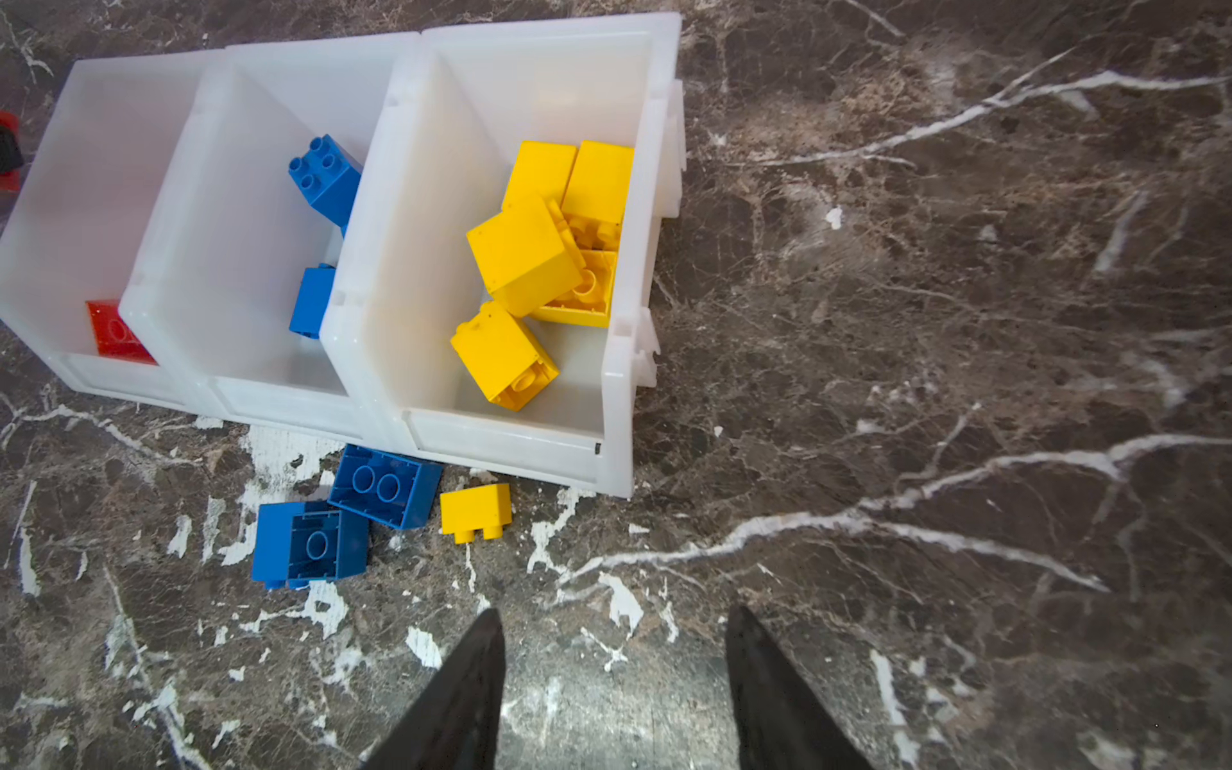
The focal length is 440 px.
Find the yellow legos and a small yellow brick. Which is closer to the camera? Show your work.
Yellow legos: at (526, 253), depth ≈ 18.9 cm
Small yellow brick: at (475, 509), depth ≈ 21.6 cm
Depths: 18.9 < 21.6
Answer: yellow legos
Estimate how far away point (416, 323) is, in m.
0.20
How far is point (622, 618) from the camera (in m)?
0.21
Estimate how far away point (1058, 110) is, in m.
0.21
